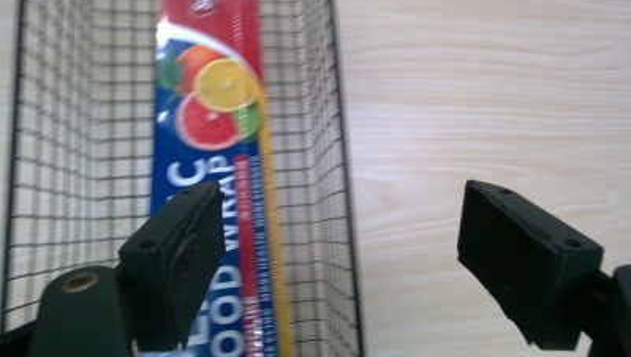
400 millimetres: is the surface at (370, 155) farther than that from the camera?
no
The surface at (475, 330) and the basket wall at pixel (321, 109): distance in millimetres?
198
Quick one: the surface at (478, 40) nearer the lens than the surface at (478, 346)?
no
